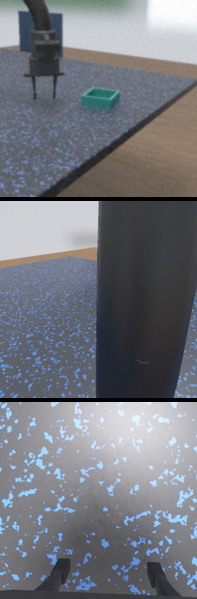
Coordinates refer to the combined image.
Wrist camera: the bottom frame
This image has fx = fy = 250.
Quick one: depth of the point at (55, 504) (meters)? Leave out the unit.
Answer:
0.179
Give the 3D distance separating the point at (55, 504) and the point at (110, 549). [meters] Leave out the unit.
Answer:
0.051
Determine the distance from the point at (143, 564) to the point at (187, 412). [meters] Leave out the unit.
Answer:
0.109
